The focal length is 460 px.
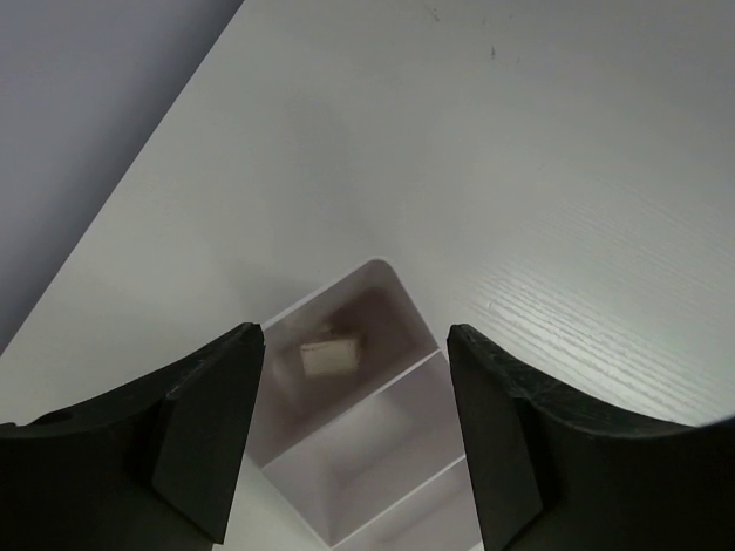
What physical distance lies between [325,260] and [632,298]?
212 mm

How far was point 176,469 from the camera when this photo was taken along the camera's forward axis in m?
0.085

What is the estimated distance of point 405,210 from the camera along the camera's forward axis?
0.319 metres

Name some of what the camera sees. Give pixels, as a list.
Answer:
- boxed eraser (329, 355)

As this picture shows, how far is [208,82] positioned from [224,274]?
0.461 feet

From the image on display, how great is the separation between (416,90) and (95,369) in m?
0.294

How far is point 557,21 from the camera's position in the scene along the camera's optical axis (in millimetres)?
339

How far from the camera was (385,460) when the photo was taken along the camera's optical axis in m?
0.294

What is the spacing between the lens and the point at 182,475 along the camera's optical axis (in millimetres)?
88

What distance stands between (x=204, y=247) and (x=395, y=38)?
0.672 feet

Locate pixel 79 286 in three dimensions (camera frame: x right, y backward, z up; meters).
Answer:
(-0.197, -0.312, -0.008)

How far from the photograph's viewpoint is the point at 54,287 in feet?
1.024

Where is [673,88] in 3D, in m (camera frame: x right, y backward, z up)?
(0.224, -0.332, 0.137)

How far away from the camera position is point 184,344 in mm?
307

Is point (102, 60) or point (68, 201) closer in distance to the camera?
point (102, 60)

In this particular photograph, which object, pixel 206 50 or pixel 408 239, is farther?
pixel 206 50

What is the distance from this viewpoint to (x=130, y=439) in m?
0.070
